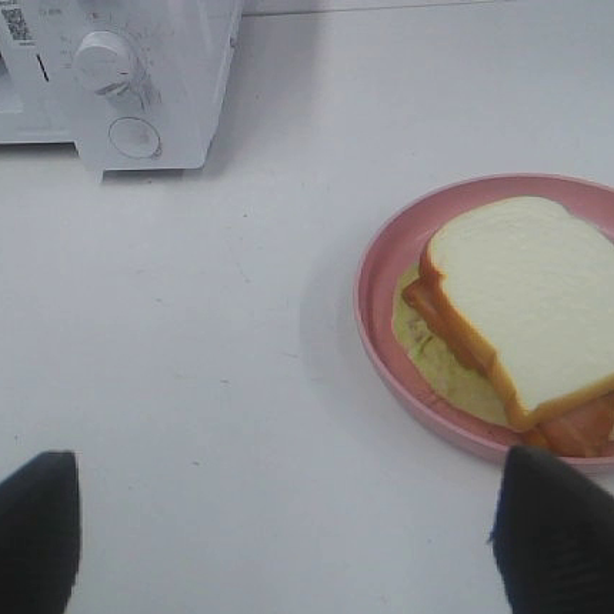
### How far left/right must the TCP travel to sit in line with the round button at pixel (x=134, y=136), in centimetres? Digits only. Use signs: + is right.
-10.1

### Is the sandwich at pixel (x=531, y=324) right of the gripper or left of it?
right

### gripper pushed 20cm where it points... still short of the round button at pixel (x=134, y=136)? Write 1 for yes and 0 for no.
1

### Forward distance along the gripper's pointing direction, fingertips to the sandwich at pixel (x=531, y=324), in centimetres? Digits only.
23.8

